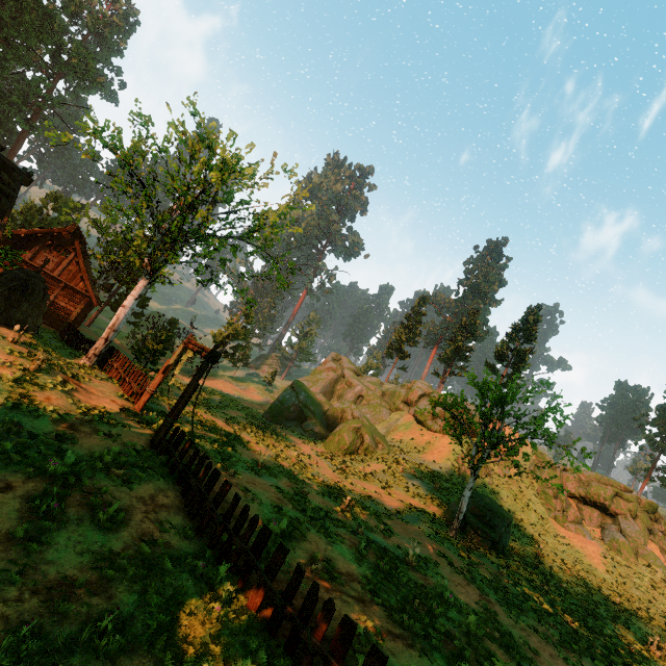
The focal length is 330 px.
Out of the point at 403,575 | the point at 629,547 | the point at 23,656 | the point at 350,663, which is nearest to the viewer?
the point at 23,656

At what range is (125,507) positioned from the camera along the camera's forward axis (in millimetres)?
7883

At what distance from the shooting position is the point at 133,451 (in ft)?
32.7

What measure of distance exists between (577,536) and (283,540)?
28.7 metres

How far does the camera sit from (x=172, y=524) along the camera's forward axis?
8039mm

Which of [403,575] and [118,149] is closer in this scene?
[403,575]

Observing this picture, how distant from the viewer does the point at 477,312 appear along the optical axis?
180 ft

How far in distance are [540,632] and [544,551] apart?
12981 millimetres

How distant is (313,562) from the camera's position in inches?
367

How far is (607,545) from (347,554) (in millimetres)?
29137

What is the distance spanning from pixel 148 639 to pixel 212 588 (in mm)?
1456

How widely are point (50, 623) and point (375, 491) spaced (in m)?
19.4

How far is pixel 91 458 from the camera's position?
8.93 meters

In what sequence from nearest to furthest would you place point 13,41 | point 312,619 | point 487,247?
1. point 312,619
2. point 13,41
3. point 487,247

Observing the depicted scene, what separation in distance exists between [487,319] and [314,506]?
2694 inches

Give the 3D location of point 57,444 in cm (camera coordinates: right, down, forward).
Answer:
(-743, 302, 899)

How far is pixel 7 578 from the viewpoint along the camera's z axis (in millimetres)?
5406

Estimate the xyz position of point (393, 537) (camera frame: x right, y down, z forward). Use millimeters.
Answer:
(2805, 9422, 15344)

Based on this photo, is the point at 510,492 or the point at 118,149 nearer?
the point at 118,149

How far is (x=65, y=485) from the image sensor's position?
25.5ft

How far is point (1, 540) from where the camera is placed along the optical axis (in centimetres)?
604

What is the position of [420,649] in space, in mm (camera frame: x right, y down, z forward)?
(2043, 7363, 7738)

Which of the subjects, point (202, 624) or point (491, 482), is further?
point (491, 482)
